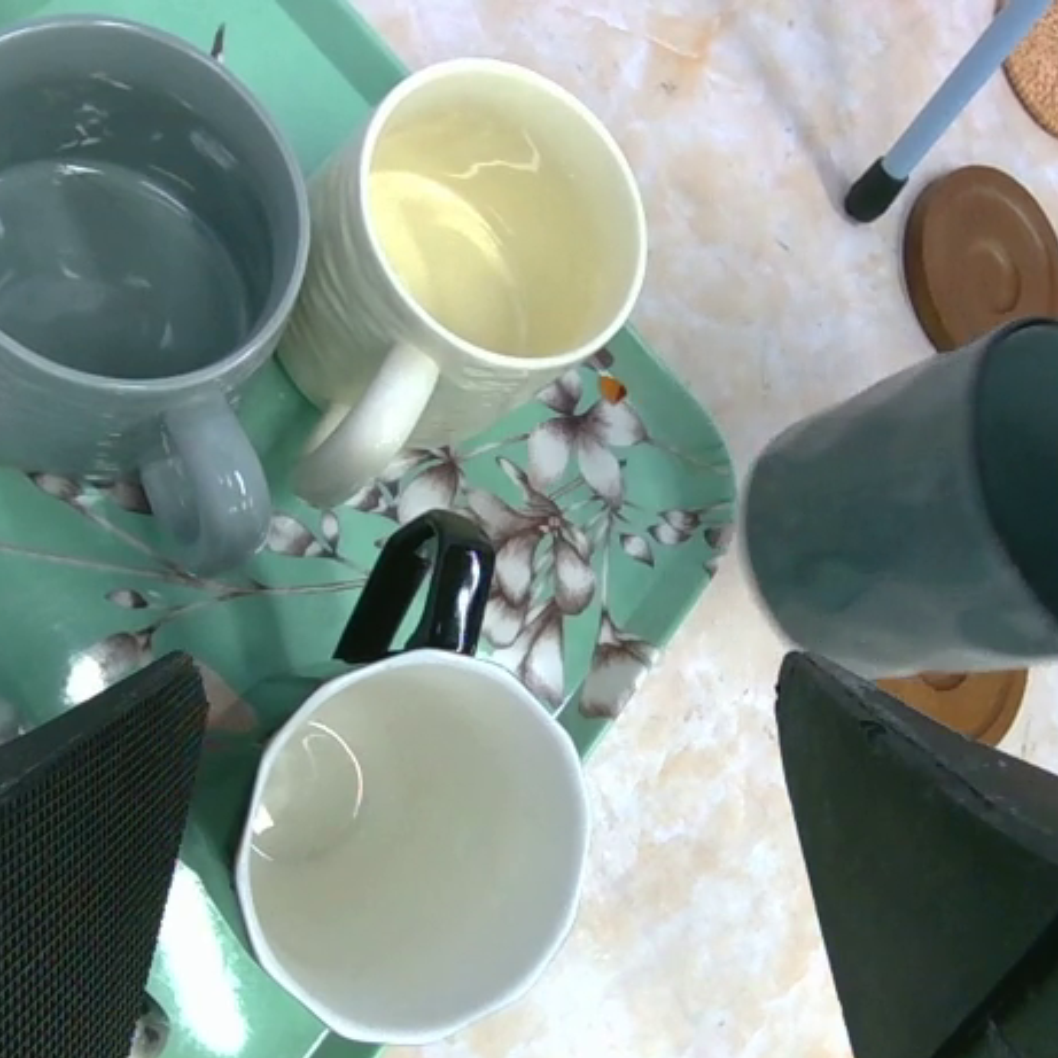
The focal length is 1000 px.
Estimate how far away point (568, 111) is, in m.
0.287
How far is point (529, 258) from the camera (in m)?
0.343
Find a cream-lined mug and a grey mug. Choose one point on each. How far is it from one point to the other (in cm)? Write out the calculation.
Cream-lined mug: at (476, 205), depth: about 34.8 cm
Grey mug: at (104, 216), depth: about 30.3 cm
Gap in the image plane: about 11.5 cm
Depth gap = 34.8 - 30.3 = 4.5 cm
Straight-line distance = sqrt(gap in the image plane^2 + depth gap^2) = sqrt(11.5^2 + 4.5^2) = 12.3 cm
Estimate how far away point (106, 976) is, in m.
0.112
